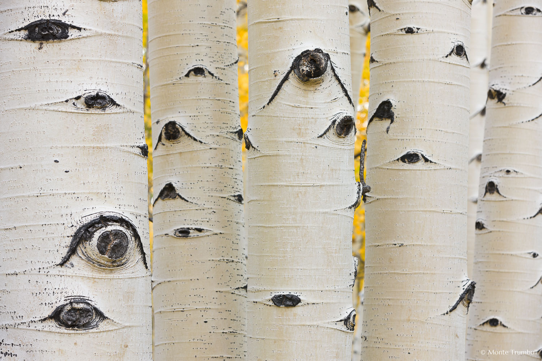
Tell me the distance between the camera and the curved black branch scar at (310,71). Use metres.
1.66 m.

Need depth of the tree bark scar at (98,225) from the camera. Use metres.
1.39 m.

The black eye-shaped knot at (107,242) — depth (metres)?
1.39 m.

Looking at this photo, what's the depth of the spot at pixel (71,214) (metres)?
1.38 m.

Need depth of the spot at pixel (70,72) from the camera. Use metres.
1.41 m.

